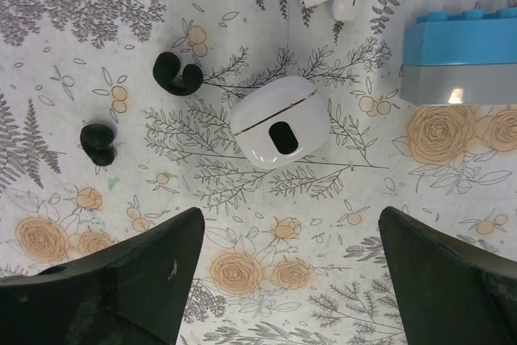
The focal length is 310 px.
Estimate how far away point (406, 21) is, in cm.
16.8
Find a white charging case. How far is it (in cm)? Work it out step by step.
Position in the image: (280, 122)
Endpoints: (239, 144), (322, 101)
Size in pixels = √((322 - 239)² + (144 - 101)²) = 93 px
Actual size ≈ 5.2 cm
Distance from the camera = focal length × actual size / size in pixels = 310 × 5.2 / 93 = 17.3 cm
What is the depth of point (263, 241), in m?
0.222
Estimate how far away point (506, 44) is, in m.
0.141
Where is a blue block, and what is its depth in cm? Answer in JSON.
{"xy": [513, 36], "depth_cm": 13.9}
